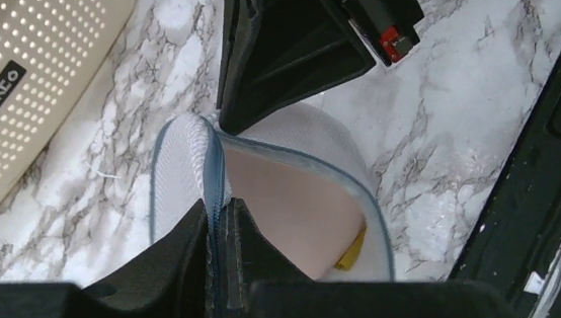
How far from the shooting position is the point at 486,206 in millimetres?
376

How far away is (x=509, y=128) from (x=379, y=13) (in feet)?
0.88

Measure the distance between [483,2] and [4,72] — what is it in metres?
0.41

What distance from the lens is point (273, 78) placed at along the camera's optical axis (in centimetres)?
20.6

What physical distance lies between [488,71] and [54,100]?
383 mm

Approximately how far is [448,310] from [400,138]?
1.204ft

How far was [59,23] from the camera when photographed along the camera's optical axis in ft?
1.09

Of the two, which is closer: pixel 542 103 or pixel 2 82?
pixel 2 82

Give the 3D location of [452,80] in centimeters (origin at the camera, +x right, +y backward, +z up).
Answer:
(14.8, -39.5, 6.8)

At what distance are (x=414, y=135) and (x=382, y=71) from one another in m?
0.06

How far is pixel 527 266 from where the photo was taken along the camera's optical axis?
364 millimetres

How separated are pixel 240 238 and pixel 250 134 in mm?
137

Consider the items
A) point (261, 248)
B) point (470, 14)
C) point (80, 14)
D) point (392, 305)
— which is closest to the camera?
point (392, 305)

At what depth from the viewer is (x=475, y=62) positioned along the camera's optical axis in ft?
1.30

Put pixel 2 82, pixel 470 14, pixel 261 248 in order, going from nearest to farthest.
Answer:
pixel 261 248
pixel 2 82
pixel 470 14

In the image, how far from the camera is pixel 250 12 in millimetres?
165

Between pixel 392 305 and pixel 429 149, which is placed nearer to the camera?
pixel 392 305

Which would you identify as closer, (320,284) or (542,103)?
(320,284)

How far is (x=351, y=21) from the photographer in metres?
0.17

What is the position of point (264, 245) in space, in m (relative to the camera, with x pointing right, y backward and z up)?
(-0.004, -0.100, -0.020)

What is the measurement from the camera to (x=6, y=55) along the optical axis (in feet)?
0.99

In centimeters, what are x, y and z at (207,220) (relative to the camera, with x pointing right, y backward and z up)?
(-2.0, -11.8, -1.7)

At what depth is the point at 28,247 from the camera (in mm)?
393
